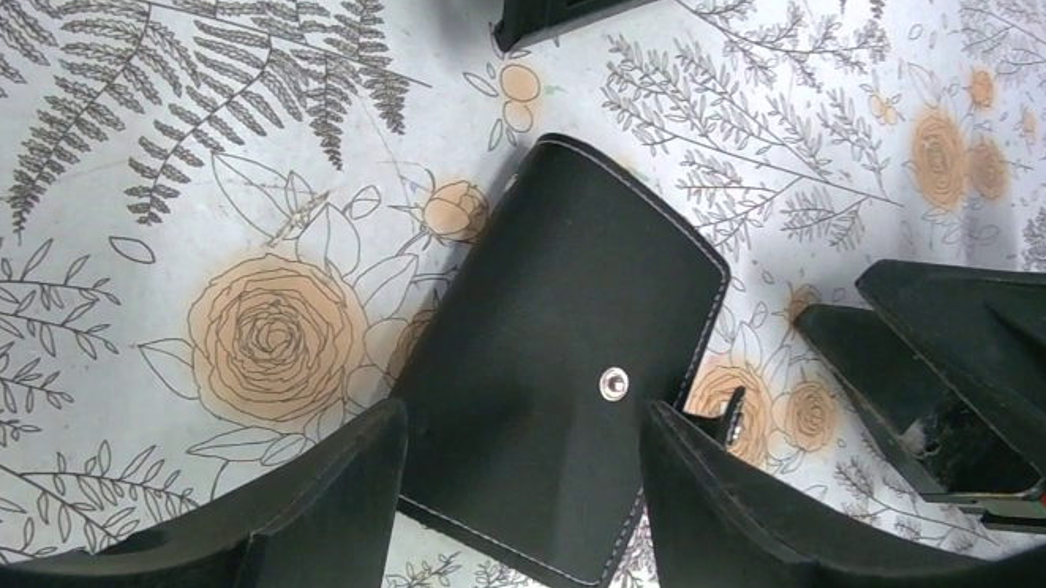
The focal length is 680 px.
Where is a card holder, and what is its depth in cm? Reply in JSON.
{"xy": [558, 343], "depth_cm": 17.3}
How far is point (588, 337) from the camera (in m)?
0.18
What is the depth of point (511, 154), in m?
0.19
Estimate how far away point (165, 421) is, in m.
0.15
